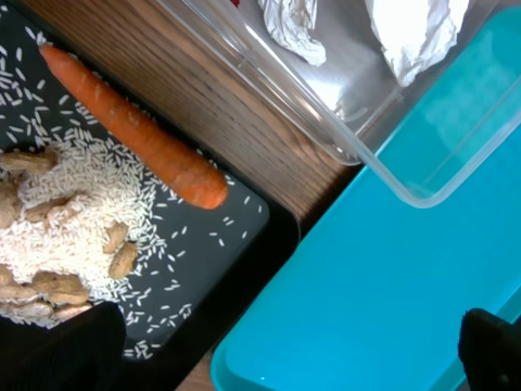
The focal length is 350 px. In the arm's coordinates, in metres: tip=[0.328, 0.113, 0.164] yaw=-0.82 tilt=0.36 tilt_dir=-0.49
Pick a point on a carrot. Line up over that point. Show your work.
Carrot: pixel (177, 164)
Going straight down, the gripper lands at: (215, 177)
Offset right in the picture ≈ -0.022 m
Offset up in the picture ≈ 0.010 m
Picture right, in the arm's axes = (cos(yaw), sin(yaw)) = (cos(-0.82), sin(-0.82)) = (0.682, -0.731)
Picture up, in the arm's axes = (-sin(yaw), cos(yaw)) = (0.731, 0.682)
Move = offset right * picture right + offset up * picture up = -0.022 * (0.682, -0.731) + 0.010 * (0.731, 0.682) = (-0.008, 0.023) m
Goal = tip + move = (0.328, 0.113) + (-0.008, 0.023) = (0.320, 0.136) m
Length of the move = sqrt((-0.008)^2 + 0.023^2) = 0.024 m
Lined up already (within 0.02 m)? 0.024 >= 0.02, so no
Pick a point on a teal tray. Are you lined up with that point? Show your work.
Teal tray: pixel (348, 326)
Going straight down, the gripper lands at: (215, 177)
Offset right in the picture ≈ 0.121 m
Offset up in the picture ≈ -0.169 m
Picture right, in the arm's axes = (cos(yaw), sin(yaw)) = (cos(-0.82), sin(-0.82)) = (0.682, -0.731)
Picture up, in the arm's axes = (-sin(yaw), cos(yaw)) = (0.731, 0.682)
Move = offset right * picture right + offset up * picture up = 0.121 * (0.682, -0.731) + (-0.169) * (0.731, 0.682) = (-0.041, -0.204) m
Goal = tip + move = (0.328, 0.113) + (-0.041, -0.204) = (0.287, -0.091) m
Length of the move = sqrt((-0.041)^2 + (-0.204)^2) = 0.208 m
Lined up (within 0.02 m)? 0.208 >= 0.02, so no
